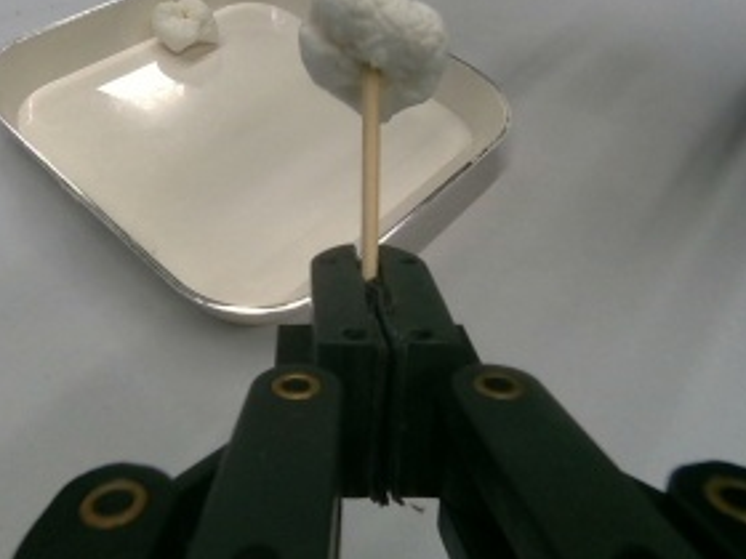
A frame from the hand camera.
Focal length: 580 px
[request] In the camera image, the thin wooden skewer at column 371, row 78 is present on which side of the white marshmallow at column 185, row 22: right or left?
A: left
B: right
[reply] B
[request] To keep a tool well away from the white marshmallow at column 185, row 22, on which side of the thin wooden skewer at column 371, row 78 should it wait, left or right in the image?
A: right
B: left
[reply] A
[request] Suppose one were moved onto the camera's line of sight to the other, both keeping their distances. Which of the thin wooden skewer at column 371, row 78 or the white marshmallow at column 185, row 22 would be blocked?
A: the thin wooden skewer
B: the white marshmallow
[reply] B
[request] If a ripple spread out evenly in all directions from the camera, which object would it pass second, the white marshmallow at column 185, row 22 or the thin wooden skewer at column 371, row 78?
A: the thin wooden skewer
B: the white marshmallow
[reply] B
